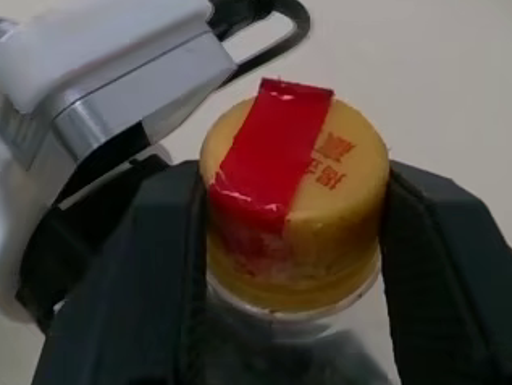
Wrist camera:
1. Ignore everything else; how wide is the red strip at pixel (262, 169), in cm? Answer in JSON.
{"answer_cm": 1.2}
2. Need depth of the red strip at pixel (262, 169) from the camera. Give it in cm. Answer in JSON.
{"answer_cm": 9.0}
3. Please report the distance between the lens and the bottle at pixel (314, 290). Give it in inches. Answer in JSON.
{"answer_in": 3.7}
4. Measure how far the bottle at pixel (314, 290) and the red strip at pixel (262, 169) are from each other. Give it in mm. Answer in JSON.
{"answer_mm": 20}
